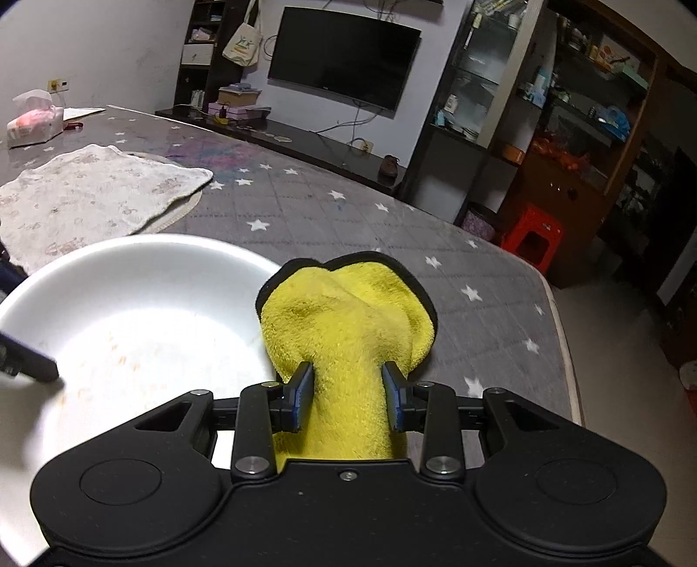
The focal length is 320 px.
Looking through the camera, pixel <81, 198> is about 10.6 in away.
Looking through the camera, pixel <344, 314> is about 6.0 in away.
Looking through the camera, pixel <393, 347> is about 6.0 in away.
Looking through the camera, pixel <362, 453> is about 4.0 in away.
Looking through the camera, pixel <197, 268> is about 7.9 in away.
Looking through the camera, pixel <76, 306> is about 6.1 in away.
